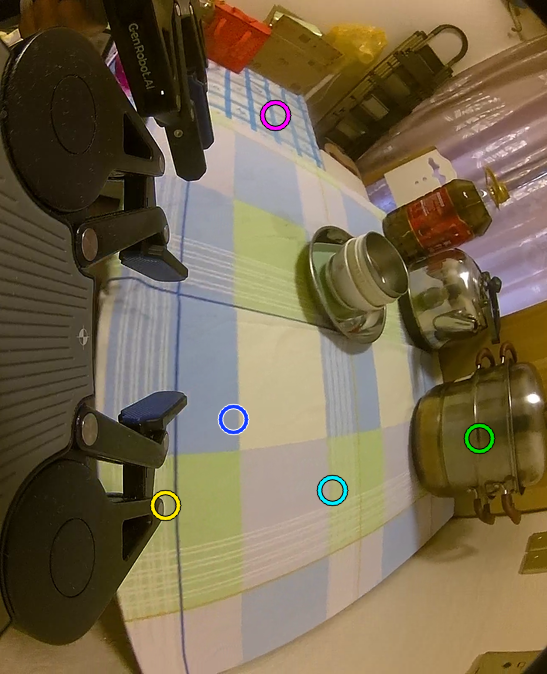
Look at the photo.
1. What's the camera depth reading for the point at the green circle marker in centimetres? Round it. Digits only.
42
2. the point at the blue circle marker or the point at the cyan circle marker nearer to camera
point at the blue circle marker
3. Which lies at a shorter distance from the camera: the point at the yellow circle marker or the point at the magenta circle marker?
point at the yellow circle marker
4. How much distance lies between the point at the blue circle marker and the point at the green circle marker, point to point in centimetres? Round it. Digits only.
43
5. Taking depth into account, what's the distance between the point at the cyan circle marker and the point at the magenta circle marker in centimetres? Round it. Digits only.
142
